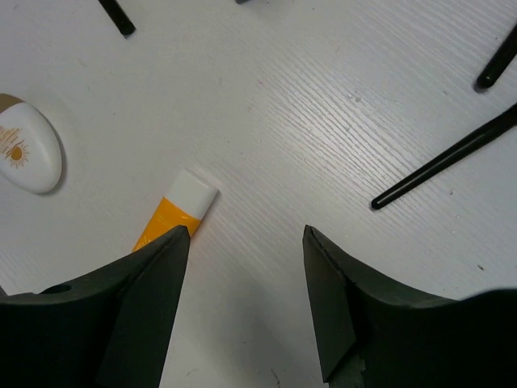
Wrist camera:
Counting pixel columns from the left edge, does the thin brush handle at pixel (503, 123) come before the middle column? no
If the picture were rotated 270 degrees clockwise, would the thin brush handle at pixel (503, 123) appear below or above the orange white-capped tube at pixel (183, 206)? above
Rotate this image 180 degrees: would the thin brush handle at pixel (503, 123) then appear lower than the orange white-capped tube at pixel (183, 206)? yes
